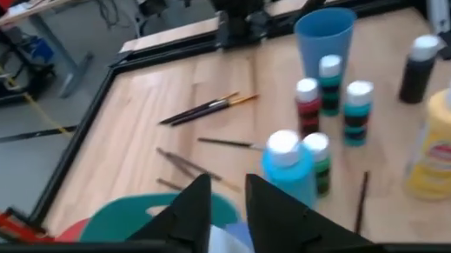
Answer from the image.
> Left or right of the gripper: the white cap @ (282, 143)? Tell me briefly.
The white cap @ (282, 143) is positioned to the gripper's right.
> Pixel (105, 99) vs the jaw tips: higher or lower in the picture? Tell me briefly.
In the picture, pixel (105, 99) appears higher than the jaw tips.
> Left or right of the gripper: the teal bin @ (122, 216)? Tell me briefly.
The teal bin @ (122, 216) is positioned to the gripper's left.
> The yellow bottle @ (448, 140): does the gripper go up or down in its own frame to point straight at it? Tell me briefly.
You'd move down.
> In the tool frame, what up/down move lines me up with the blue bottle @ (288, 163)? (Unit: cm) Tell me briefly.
It's 5 centimetres down in the gripper's frame.
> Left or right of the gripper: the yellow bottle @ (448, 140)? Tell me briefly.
The yellow bottle @ (448, 140) is positioned to the gripper's right.
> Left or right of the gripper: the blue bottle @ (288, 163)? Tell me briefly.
The blue bottle @ (288, 163) is positioned to the gripper's right.
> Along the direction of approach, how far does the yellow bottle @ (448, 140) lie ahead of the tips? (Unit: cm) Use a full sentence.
The axial distance from the jaws to the yellow bottle @ (448, 140) is 15 centimetres.
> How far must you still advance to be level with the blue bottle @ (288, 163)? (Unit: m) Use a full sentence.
The axial distance from the jaws to the blue bottle @ (288, 163) is 0.14 metres.
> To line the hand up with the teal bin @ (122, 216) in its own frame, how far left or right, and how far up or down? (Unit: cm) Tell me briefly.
The gripper should go 11 centimetres left and 15 centimetres down.
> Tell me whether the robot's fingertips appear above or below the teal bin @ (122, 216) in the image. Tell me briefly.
The robot's fingertips appear above the teal bin @ (122, 216) in the image.
